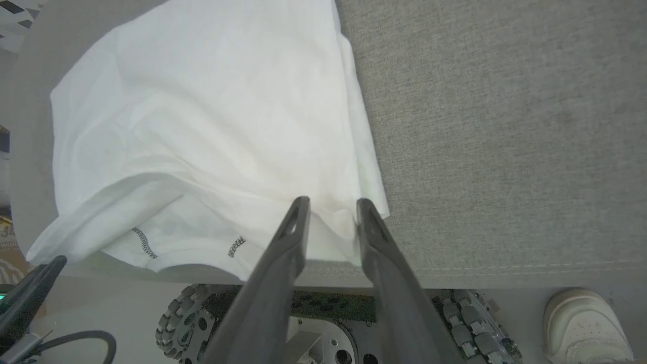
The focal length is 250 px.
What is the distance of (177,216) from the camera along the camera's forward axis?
0.194 metres

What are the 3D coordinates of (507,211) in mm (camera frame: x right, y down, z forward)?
(99, 16, 132)

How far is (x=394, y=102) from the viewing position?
0.153 meters

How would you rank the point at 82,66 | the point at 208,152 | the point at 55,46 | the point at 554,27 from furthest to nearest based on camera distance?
the point at 55,46 > the point at 82,66 > the point at 208,152 > the point at 554,27

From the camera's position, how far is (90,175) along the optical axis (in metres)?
0.216

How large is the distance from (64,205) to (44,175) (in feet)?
0.511

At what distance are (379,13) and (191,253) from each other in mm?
215

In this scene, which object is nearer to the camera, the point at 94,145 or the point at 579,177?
the point at 579,177

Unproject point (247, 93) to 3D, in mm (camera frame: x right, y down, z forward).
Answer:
(-49, -57, 162)

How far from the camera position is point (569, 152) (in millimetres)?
119

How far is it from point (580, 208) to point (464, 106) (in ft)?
0.250

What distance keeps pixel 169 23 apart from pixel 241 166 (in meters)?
0.135

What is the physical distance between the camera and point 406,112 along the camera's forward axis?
0.151 meters

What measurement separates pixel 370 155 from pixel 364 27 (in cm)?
8.4

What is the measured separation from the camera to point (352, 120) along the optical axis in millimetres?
141

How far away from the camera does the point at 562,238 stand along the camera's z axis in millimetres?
122

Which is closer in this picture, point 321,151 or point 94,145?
point 321,151

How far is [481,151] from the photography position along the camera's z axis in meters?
0.135

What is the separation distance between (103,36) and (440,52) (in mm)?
289

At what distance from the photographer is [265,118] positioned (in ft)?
0.516

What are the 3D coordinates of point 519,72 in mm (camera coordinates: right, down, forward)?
(103, -57, 126)

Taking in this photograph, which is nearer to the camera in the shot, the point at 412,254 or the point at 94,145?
the point at 412,254

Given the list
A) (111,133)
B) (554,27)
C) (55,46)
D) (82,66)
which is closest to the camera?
(554,27)
